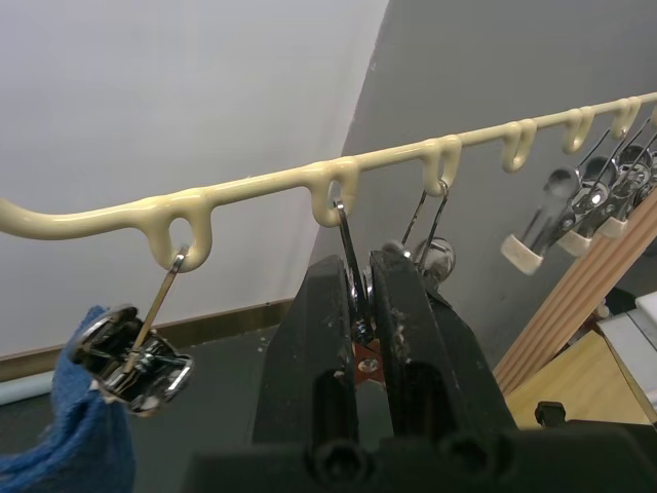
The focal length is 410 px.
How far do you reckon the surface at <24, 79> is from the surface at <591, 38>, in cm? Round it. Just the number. 82
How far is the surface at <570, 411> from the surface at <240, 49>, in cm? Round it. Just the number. 75
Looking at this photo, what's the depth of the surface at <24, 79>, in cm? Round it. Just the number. 59
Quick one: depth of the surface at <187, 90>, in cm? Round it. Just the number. 72
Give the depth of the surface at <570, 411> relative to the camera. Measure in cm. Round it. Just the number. 43
